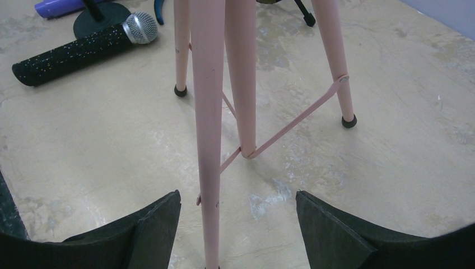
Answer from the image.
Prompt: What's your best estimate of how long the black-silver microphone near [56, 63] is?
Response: Approx. 0.232 metres

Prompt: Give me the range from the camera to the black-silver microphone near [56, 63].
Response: Approx. 0.388 metres

